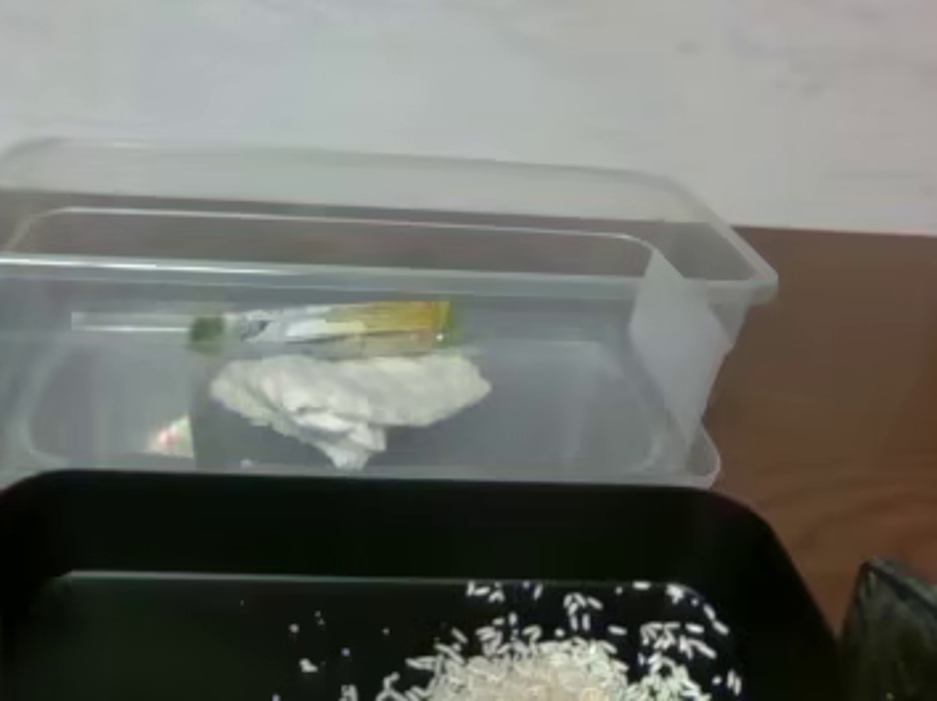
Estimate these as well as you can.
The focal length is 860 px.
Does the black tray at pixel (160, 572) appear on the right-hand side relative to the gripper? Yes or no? no
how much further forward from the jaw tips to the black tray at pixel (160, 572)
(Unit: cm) 17.6 centimeters
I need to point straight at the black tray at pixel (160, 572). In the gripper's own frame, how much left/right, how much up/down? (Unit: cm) 9.0 centimeters to the left / 14.0 centimeters down
